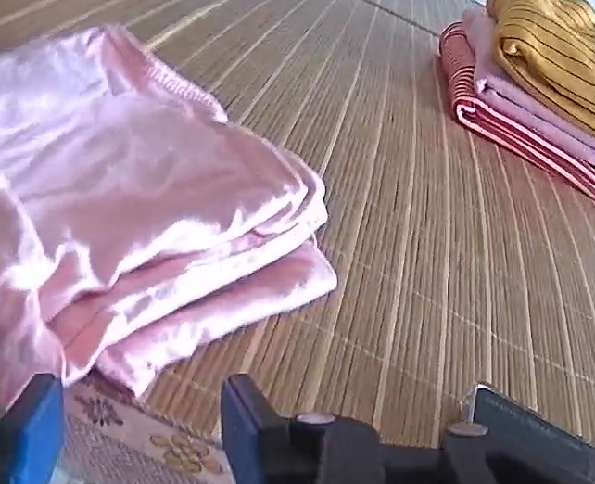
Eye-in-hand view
Tell which is farther away: the mat at pixel column 395, row 191 or pixel column 32, row 175.
mat at pixel column 395, row 191
Tell me the distance from the camera to pixel column 378, row 137. (in cm) Round it. Just the number.
48
Please determine whether pixel column 192, row 456 is closer to the camera than pixel column 115, row 100. Yes or no?
Yes
